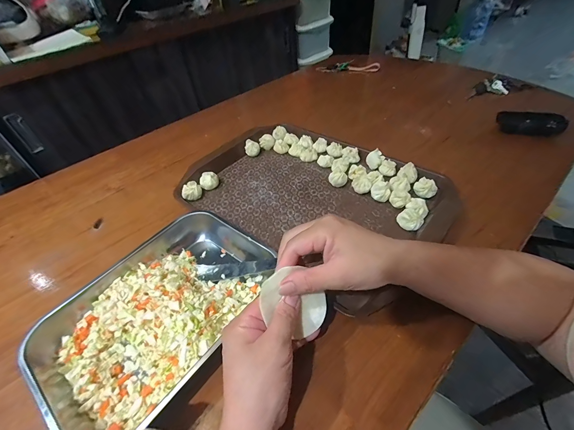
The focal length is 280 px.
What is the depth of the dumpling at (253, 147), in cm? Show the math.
Edge pixels: (250, 139), (250, 156)
Real span ≈ 3.6 cm
Span in pixels = 156 − 139 = 17 px
Depth = focal length × real span / span in pixels = 280 × 3.6 / 17 = 59.3 cm
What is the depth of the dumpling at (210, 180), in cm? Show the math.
Edge pixels: (199, 181), (219, 181)
Real span ≈ 3.6 cm
Span in pixels = 219 − 199 = 20 px
Depth = focal length × real span / span in pixels = 280 × 3.6 / 20 = 50.4 cm
